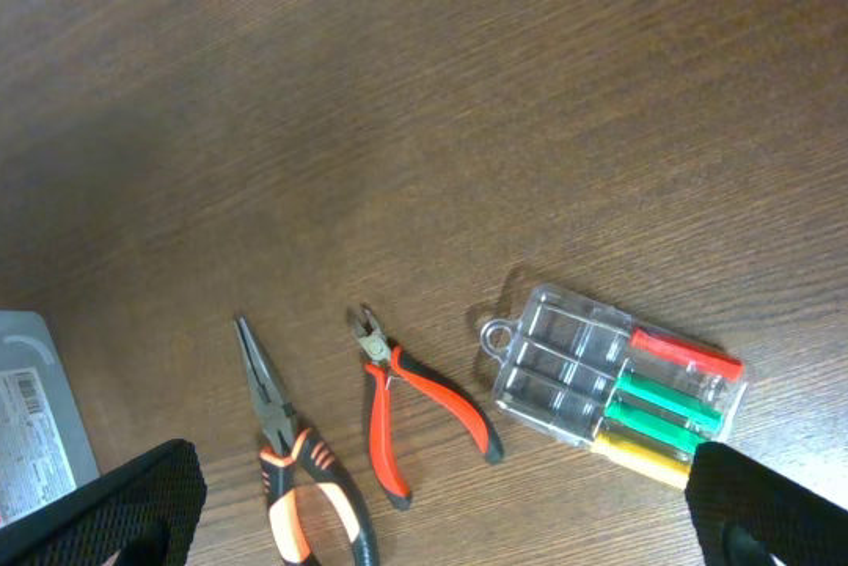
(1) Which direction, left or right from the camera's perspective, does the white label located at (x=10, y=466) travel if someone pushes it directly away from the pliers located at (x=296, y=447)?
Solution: left
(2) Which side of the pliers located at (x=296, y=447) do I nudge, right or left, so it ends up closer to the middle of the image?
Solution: left
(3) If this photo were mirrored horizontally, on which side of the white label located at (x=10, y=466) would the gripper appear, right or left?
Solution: left
